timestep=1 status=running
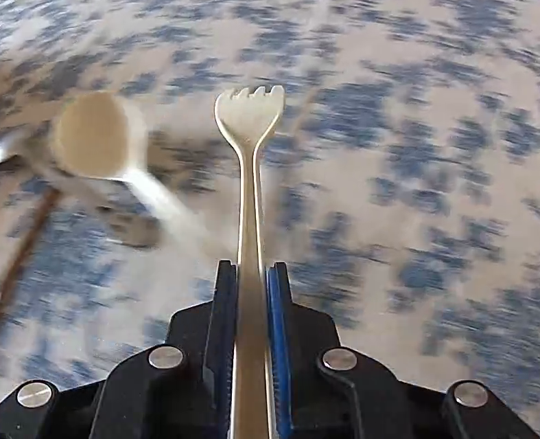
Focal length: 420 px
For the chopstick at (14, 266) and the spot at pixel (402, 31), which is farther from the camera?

The spot at pixel (402, 31).

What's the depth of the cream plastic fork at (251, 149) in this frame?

About 157 mm.

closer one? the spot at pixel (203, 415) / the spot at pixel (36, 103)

The spot at pixel (203, 415).

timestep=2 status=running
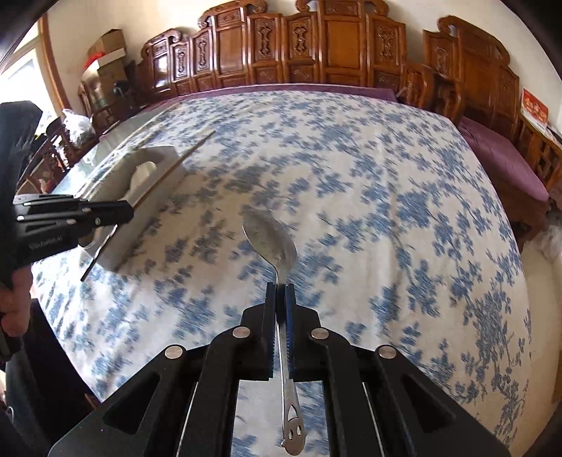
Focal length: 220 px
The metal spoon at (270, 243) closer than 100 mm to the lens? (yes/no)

No.

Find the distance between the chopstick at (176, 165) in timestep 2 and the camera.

About 293 mm.

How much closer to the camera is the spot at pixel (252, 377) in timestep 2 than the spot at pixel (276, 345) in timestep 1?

26 mm.

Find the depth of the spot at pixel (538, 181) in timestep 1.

About 218 mm.

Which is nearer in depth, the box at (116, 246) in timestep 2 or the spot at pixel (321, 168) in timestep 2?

The box at (116, 246) in timestep 2.

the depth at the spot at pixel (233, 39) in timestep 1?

About 312 mm.

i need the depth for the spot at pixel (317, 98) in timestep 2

About 490 mm.

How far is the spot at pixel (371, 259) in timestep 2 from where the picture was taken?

About 199 mm.

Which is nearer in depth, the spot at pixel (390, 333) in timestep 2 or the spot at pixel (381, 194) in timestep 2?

The spot at pixel (390, 333) in timestep 2.

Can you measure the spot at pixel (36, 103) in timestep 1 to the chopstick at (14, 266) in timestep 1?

About 147 mm.

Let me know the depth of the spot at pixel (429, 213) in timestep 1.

About 212 mm.

